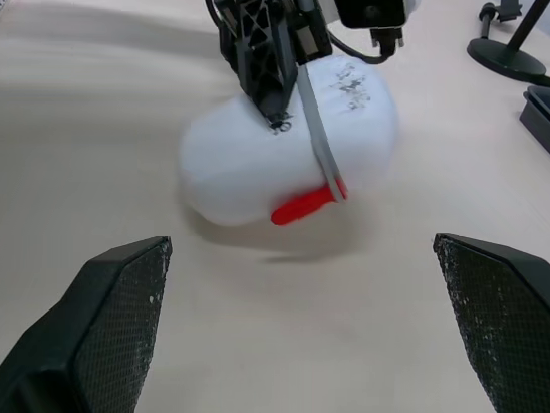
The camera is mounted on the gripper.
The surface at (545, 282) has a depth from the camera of 2.7 in.
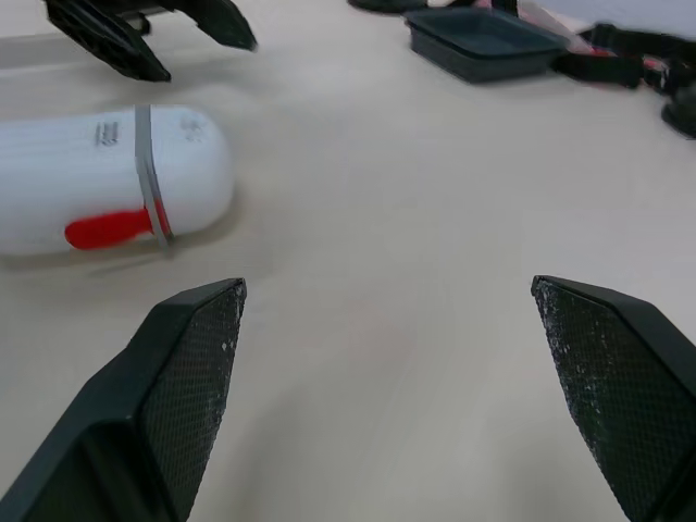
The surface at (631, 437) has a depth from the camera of 2.7 in.
